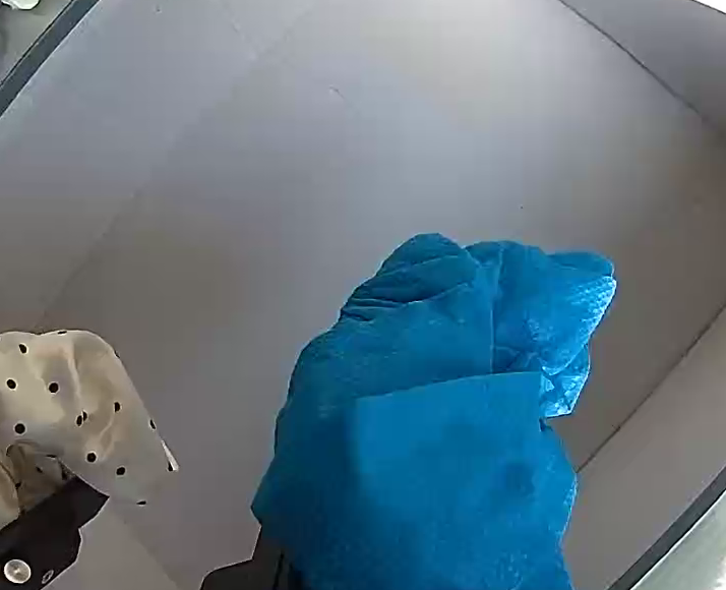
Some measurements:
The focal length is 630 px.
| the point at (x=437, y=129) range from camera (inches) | 9 |
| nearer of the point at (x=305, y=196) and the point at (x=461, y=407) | point at (x=461, y=407) |
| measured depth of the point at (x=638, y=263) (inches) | 8 |
